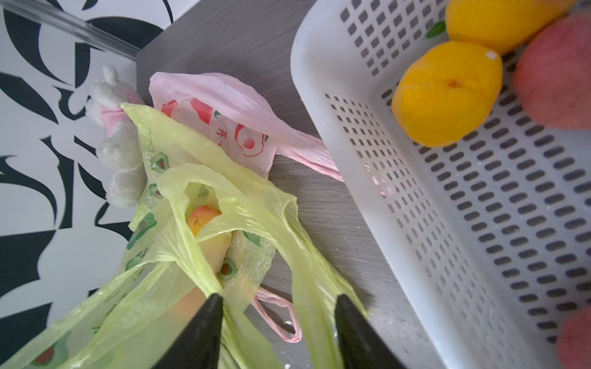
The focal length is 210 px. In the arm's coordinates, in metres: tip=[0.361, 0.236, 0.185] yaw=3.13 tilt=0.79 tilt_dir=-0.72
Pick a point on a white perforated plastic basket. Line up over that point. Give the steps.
White perforated plastic basket: pixel (475, 210)
Going straight down, the gripper lands at: (301, 293)
Gap right in the image ≈ 0.080 m
Gap up in the image ≈ 0.034 m
Image right, in the arm's axes = (cos(yaw), sin(yaw)) = (cos(3.13), sin(3.13)) = (-1.000, 0.012)
Image up, in the arm's axes = (-sin(yaw), cos(yaw)) = (-0.012, -1.000)
Move = gap right × image right + gap up × image up = 0.080 × (-1.000, 0.012) + 0.034 × (-0.012, -1.000) = (-0.080, -0.033) m
Target = tip + move = (0.361, 0.236) + (-0.080, -0.033) = (0.281, 0.203) m
Distance to move = √((-0.080)² + (-0.033)²) = 0.087 m
Lined up before the move (within 0.02 m)? 0.087 ≥ 0.02, so no
